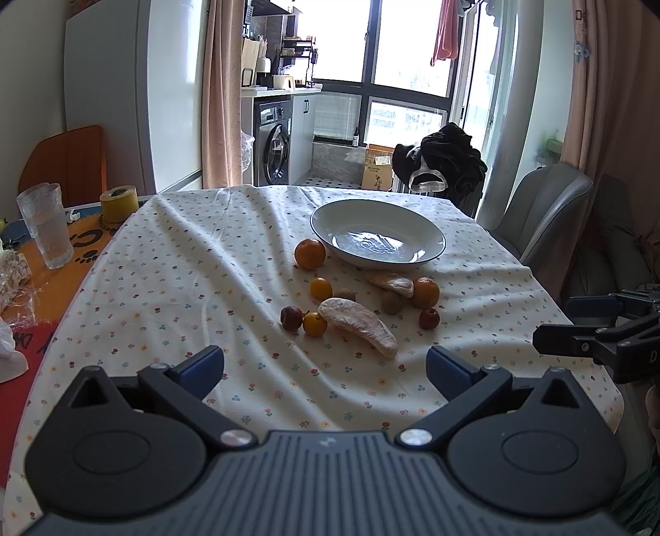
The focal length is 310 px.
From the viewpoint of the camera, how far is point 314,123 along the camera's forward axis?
2692mm

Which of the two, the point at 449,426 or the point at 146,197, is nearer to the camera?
the point at 449,426

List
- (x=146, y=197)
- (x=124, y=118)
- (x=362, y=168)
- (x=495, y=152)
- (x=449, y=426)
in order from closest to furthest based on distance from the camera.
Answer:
(x=449, y=426) → (x=146, y=197) → (x=124, y=118) → (x=495, y=152) → (x=362, y=168)

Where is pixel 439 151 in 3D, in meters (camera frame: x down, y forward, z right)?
(-0.557, 1.239, 0.512)

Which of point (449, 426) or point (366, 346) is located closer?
point (449, 426)

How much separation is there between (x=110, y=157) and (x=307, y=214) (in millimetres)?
921

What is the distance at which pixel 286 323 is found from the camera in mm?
308

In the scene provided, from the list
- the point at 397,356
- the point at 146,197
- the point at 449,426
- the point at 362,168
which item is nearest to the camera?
the point at 449,426

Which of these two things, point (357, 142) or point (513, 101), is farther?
point (357, 142)

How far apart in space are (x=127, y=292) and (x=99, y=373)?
1.038 feet

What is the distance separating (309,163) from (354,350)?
9.234 feet

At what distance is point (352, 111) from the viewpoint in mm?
2700

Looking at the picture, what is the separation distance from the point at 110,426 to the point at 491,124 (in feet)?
6.172

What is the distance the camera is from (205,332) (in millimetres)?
303

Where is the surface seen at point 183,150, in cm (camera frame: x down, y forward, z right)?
(-50.3, 106.9, -57.6)

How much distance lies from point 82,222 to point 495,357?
2.459ft

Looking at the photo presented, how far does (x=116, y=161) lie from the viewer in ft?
2.946

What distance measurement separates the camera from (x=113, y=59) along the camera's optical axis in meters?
0.674

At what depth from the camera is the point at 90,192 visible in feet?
2.673

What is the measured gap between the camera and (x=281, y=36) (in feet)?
7.356

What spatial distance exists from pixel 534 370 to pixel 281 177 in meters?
2.137

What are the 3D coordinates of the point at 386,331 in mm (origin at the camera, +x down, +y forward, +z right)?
(57, 305, 61)

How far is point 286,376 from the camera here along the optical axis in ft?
0.883
